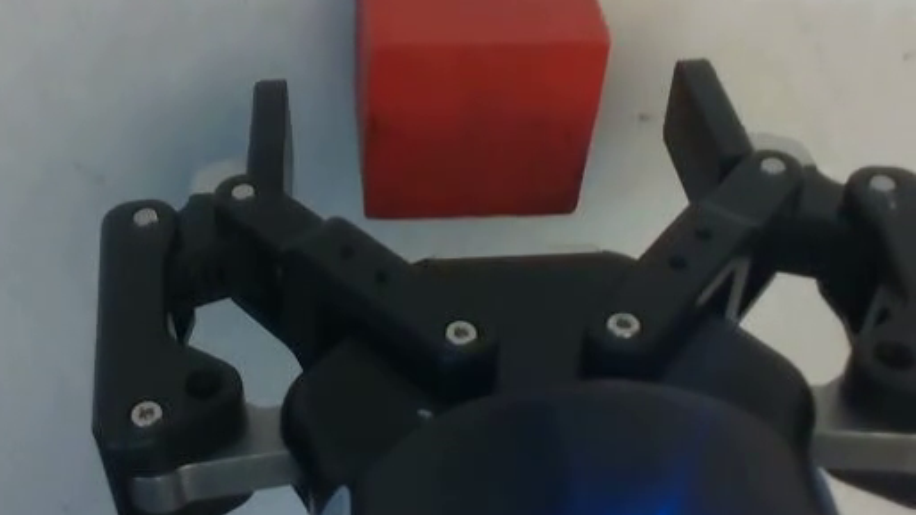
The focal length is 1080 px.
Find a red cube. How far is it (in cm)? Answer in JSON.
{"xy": [482, 29], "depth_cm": 22.0}
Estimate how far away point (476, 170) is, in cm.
23.9
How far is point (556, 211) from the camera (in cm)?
24.9
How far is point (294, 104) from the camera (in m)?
0.286
